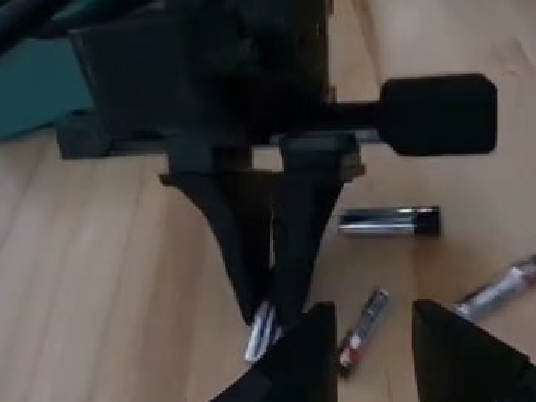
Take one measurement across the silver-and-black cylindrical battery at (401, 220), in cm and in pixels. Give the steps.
True size ≈ 5.1 cm
Opposite edges: (338, 220), (440, 220)
Size in pixels = 440 - 338 = 102 px
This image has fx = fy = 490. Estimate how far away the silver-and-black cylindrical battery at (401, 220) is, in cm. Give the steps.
Distance from the camera = focal length * true size / size in pixels = 490 * 5.1 / 102 = 24.5 cm
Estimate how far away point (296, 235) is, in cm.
20.5
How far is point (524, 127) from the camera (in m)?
0.263
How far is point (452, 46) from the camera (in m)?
0.322
